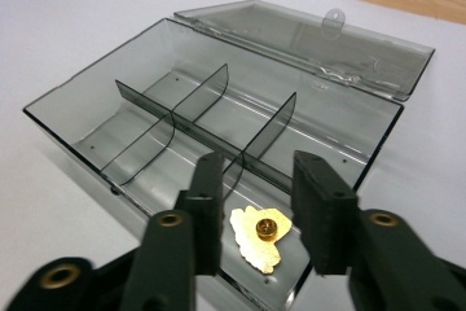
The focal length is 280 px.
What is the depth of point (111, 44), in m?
0.288
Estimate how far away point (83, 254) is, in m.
0.159
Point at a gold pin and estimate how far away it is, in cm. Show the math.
Pixel: (262, 226)
Opposite edges: (248, 261), (264, 209)
Apparent size = sqrt((264 - 248)^2 + (261 - 209)^2) = 54 px
True size ≈ 3.0 cm
Depth = focal length * true size / apparent size = 280 * 3.0 / 54 = 15.6 cm
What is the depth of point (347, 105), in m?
0.170
